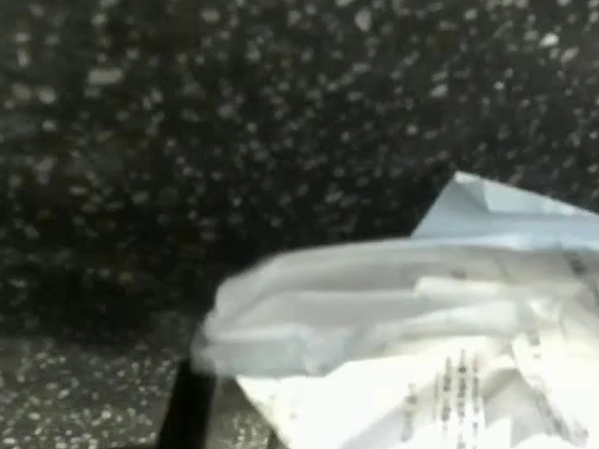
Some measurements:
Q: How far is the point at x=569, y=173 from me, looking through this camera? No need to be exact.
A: 16 centimetres
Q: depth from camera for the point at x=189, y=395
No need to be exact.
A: 14 centimetres
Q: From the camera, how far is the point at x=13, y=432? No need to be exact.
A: 19 centimetres
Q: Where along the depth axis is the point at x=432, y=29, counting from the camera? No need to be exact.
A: 12 centimetres
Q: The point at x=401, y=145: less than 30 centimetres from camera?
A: yes
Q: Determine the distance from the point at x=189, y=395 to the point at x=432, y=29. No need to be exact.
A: 6 centimetres
